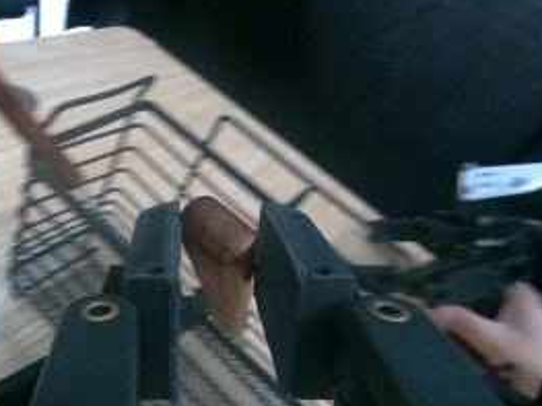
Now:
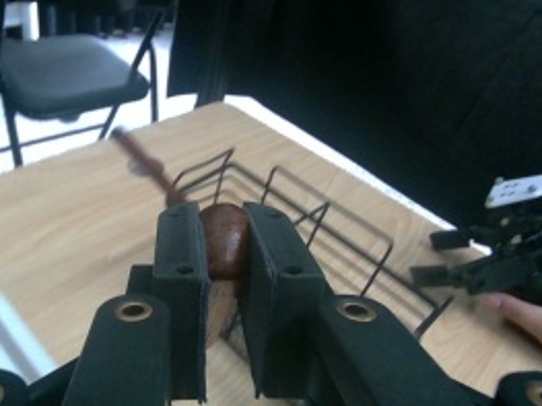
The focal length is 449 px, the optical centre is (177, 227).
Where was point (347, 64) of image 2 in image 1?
[258, 17]
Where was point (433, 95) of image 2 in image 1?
[341, 64]
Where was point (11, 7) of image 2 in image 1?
out of view
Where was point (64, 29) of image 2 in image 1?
out of view
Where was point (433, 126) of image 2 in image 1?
[337, 96]
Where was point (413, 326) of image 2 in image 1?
hidden
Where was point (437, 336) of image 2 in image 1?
hidden
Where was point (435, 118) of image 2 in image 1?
[340, 88]
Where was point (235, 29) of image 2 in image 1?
out of view
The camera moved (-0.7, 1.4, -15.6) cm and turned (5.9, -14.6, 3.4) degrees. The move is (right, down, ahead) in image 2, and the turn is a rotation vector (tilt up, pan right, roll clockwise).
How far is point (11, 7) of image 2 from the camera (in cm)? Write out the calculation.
Same point in image 1: out of view, so can't triangulate
Estimated depth: about 177.7 cm
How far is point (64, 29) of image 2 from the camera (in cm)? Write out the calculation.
Same point in image 1: out of view, so can't triangulate
Estimated depth: about 220.9 cm
